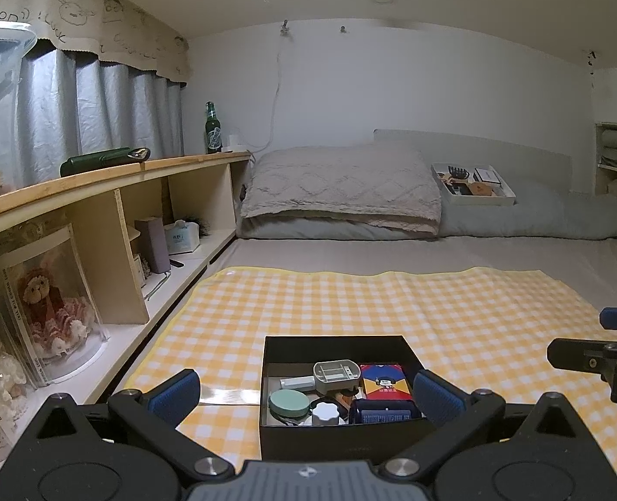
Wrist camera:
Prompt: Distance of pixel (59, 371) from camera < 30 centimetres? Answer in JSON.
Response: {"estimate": false}

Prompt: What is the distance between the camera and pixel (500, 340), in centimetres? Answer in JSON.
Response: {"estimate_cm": 52}

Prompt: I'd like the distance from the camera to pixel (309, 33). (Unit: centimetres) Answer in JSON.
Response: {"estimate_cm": 127}

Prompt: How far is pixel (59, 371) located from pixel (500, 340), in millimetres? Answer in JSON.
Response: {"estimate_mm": 772}

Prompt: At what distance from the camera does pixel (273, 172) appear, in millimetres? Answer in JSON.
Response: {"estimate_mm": 1154}

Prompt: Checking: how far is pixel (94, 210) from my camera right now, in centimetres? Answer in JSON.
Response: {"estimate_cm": 46}

